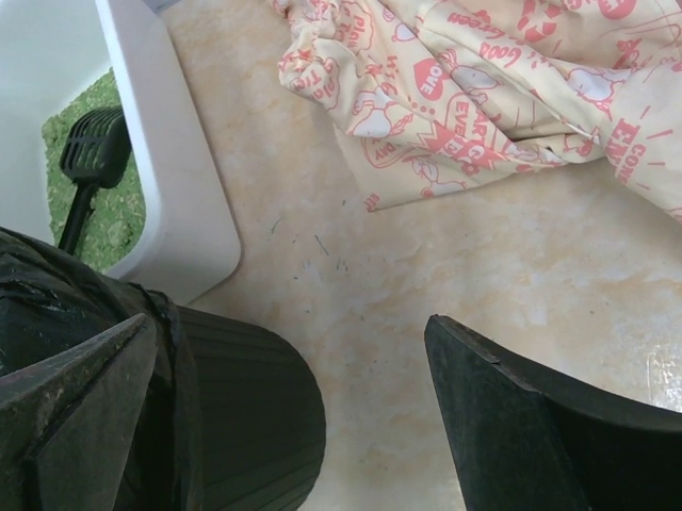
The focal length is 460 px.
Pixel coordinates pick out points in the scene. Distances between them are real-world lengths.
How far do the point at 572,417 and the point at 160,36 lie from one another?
55.9cm

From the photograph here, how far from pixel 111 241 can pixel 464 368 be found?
1.655 ft

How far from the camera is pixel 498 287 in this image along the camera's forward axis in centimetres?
35.4

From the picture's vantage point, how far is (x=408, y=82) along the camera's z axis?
30.4 cm

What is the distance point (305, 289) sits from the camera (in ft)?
1.379

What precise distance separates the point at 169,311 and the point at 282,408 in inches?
5.48

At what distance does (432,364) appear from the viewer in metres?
0.146

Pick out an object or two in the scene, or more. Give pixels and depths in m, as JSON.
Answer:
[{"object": "bin", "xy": [215, 404], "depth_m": 0.250}, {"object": "box", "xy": [173, 159], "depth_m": 0.376}]

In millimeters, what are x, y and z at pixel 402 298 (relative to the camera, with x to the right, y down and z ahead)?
(49, 35, 382)

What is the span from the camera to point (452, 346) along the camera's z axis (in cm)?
12.6

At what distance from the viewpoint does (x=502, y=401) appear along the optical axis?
0.097 meters

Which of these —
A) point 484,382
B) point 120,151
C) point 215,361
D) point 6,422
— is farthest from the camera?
point 120,151

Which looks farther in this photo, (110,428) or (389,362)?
(389,362)

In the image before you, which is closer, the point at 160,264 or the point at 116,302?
the point at 116,302

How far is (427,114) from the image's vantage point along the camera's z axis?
0.304m

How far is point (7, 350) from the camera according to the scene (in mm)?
149

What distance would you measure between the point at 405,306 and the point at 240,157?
0.239m

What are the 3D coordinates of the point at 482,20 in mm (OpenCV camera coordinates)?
(88, -148, 296)
